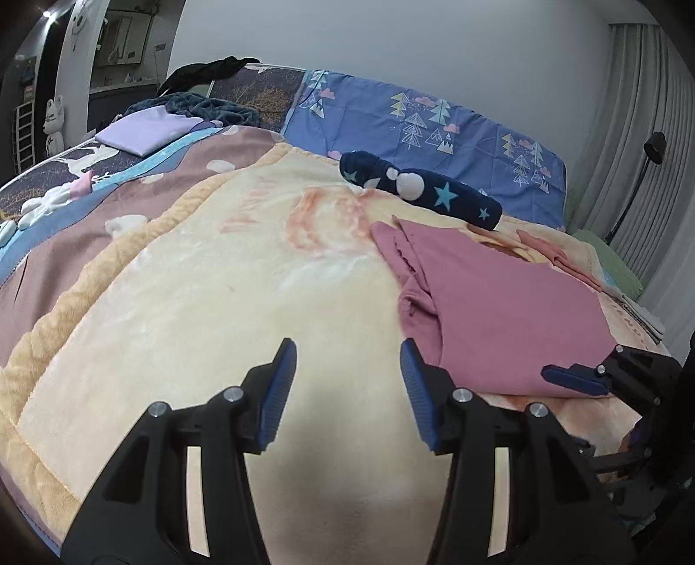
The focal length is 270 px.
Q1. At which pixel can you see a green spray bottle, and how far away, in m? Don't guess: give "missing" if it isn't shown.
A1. missing

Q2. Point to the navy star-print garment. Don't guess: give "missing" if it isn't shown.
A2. [426, 186]

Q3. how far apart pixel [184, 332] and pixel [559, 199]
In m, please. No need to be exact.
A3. I'd say 1.62 meters.

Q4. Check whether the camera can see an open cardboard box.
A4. Nope.

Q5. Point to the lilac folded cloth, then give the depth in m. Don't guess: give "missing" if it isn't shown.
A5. [143, 130], 0.47 meters

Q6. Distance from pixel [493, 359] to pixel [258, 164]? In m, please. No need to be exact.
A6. 0.62 meters or so.

